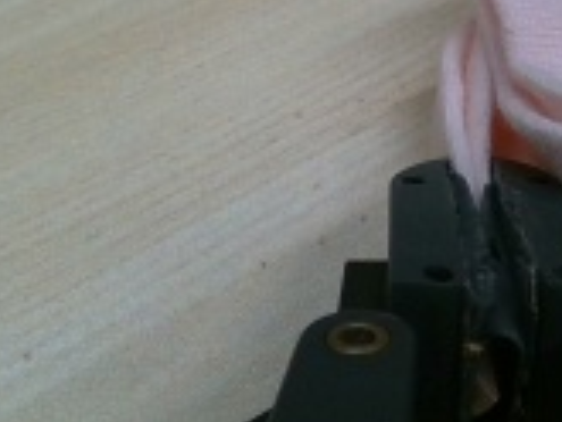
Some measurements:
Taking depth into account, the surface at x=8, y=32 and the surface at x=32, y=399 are three inches apart.
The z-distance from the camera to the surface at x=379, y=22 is six inches.
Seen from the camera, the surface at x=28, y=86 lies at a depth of five inches.
